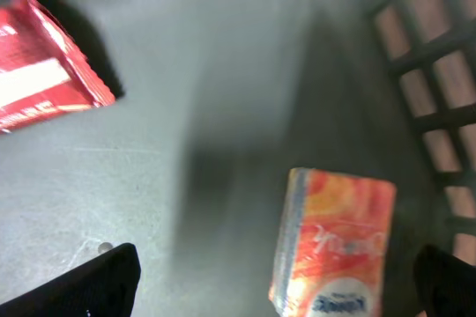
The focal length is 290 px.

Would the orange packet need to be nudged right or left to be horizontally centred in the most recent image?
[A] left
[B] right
[A] left
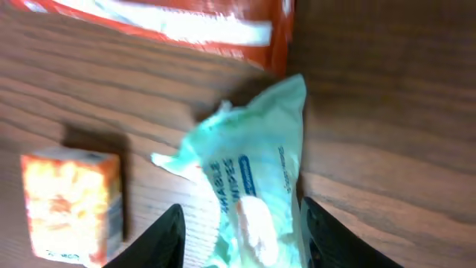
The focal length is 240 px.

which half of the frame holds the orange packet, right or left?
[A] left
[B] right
[A] left
